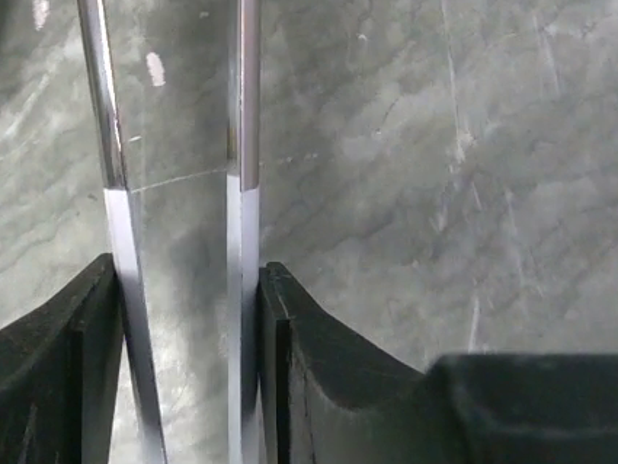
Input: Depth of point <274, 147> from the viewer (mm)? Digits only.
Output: 156
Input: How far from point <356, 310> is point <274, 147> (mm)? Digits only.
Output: 48
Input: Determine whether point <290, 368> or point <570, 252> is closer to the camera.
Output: point <290, 368>
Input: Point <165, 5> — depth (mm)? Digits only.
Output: 145
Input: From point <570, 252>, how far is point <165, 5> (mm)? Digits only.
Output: 116
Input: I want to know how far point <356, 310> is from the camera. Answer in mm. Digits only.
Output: 169
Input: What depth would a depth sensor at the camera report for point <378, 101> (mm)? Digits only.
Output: 153
